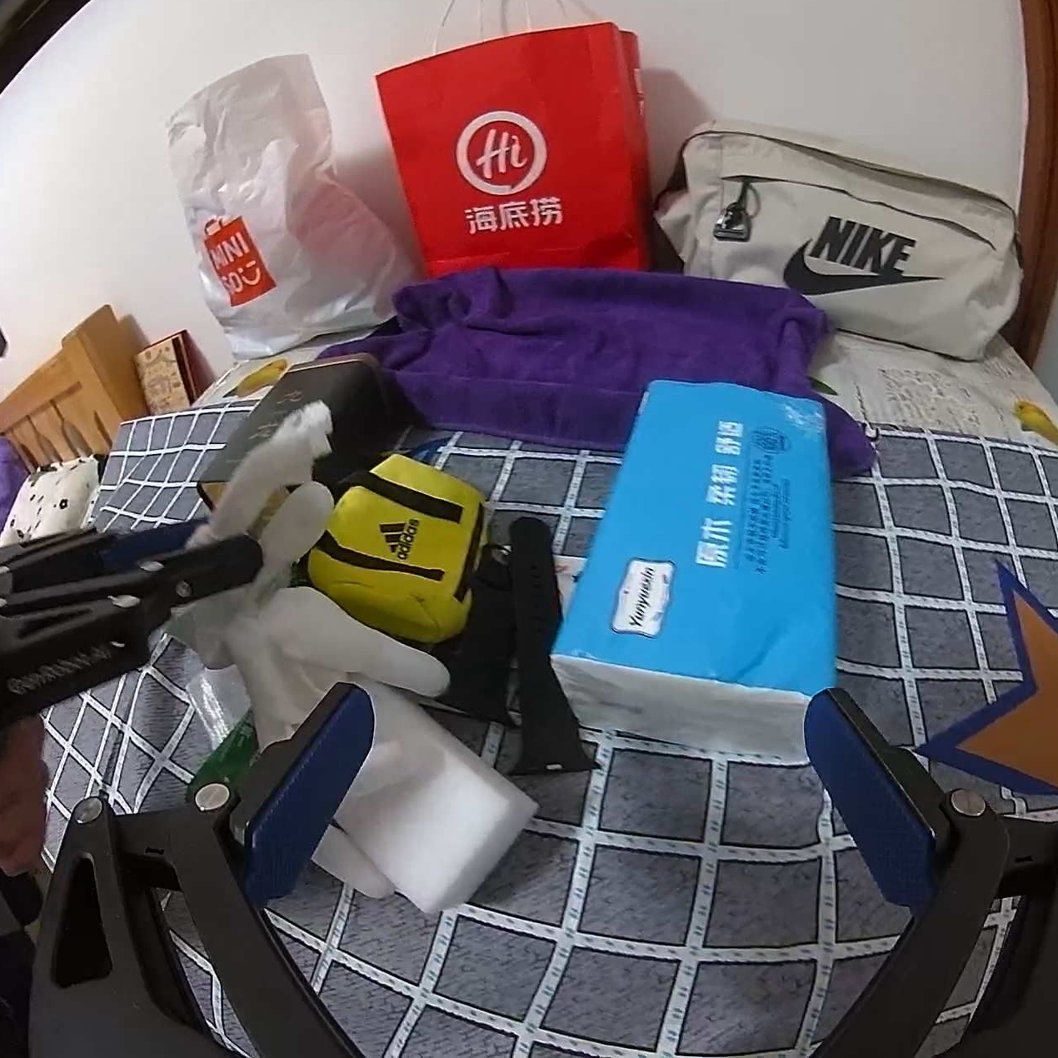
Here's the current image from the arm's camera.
Counting items across the picture from one side, which side, right or left, should you count from for the blue tissue pack to be counted before the yellow pouch? -> right
To reach the blue tissue pack from the image centre, should the gripper move towards or away from the image's right edge? -> towards
Between the green packet at (x=232, y=759) and the yellow pouch, which would min() with key set to pixel x return, the green packet at (x=232, y=759) or the yellow pouch? -> the green packet
A shout from the camera bounces off each object. Which of the blue tissue pack or the yellow pouch sends its echo back slower? -> the yellow pouch
